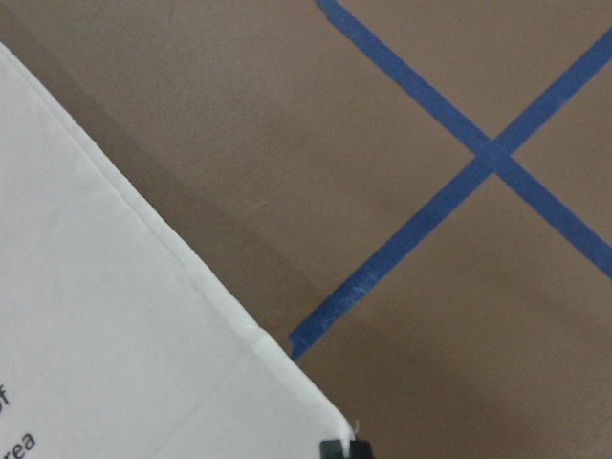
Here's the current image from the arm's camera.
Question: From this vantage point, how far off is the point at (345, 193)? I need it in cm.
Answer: 19.9

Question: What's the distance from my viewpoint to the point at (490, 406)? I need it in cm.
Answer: 17.7

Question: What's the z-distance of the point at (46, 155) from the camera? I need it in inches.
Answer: 8.2

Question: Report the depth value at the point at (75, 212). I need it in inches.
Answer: 7.9

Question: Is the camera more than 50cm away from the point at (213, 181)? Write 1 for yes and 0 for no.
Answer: 0

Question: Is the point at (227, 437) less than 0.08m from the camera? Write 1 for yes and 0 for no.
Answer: 0

